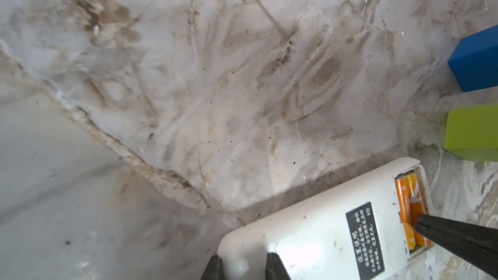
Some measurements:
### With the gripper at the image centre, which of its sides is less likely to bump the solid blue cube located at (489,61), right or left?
Left.

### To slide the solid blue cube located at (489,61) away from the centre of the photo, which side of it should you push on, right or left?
Left.

